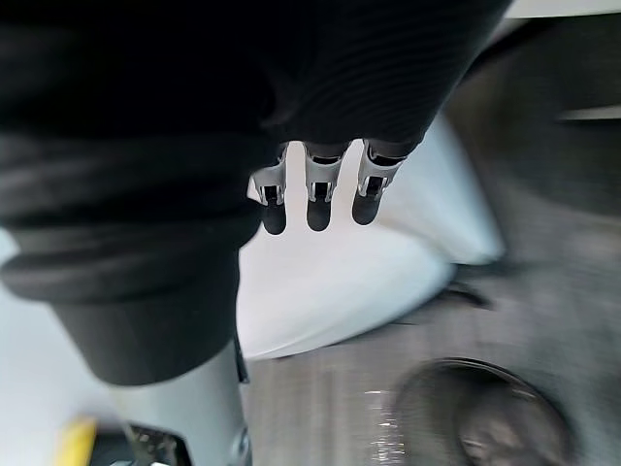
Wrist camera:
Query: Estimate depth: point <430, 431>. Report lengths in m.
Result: 0.557
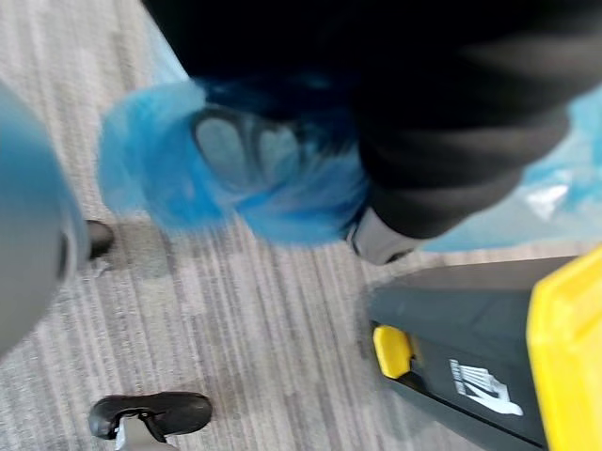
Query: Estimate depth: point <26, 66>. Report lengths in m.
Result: 0.491
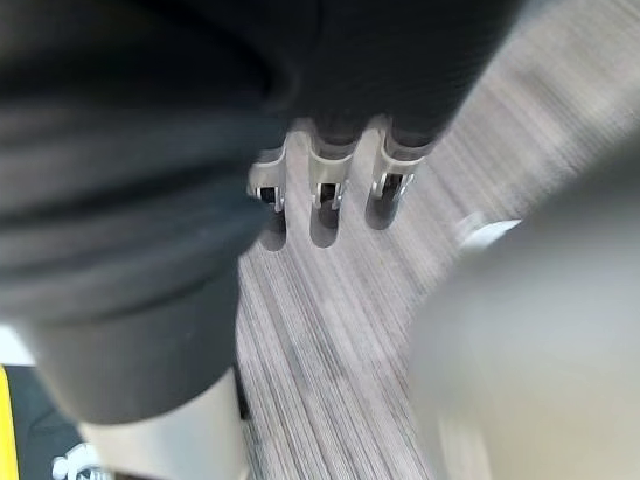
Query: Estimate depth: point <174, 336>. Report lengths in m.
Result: 0.069
